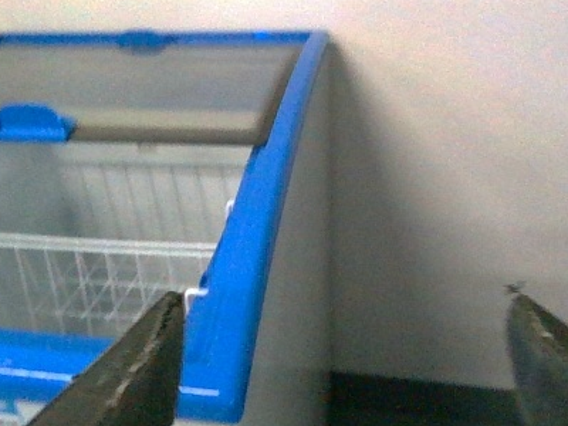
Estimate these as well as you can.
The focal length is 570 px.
(1) Say which is more distant from the camera: the spot at pixel <74, 413> or the spot at pixel <58, 318>.
Solution: spot at pixel <58, 318>
(2) Does the gap between the lens and the spot at pixel <151, 68> exceed 1000 millimetres? (yes/no)
Solution: No.
(3) What depth does the camera see the spot at pixel <271, 259> at (mm)?
Solution: 386
(4) What's the camera depth reading for the spot at pixel <367, 10> (mm)?
Solution: 638
(5) What's the distance to the spot at pixel <388, 176> from the camera position (mm)?
Solution: 753
(6) Need depth of the spot at pixel <291, 26> from the camera. Report lengths in mm.
Solution: 675
